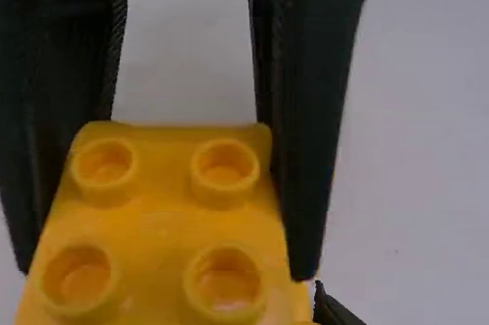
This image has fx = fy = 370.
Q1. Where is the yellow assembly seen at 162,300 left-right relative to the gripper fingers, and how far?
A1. 5 mm left

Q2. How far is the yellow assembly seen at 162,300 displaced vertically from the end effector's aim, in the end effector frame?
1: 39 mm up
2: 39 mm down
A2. 1: 39 mm up

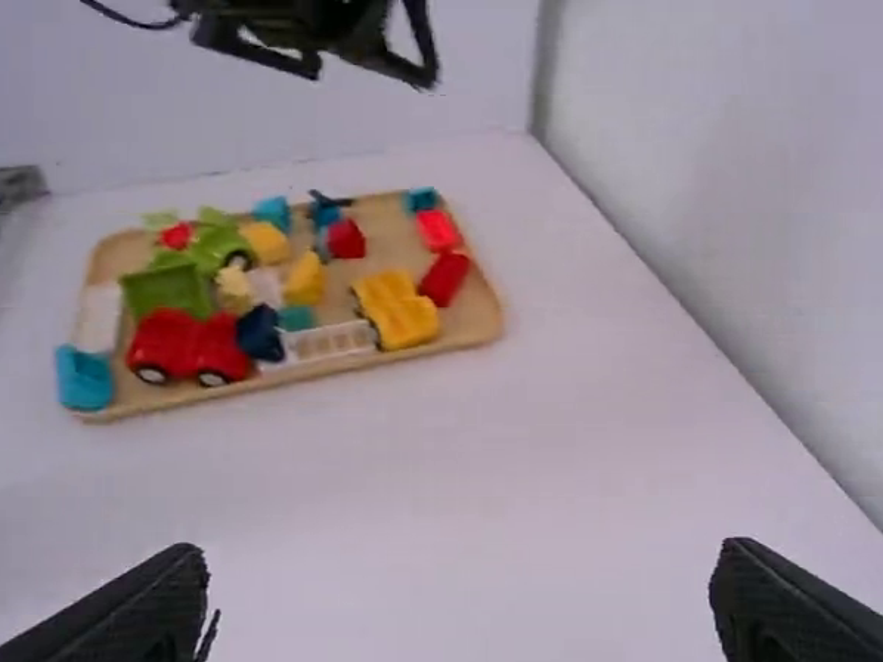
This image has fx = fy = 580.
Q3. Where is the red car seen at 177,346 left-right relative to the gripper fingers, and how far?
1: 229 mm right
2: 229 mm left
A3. 2: 229 mm left

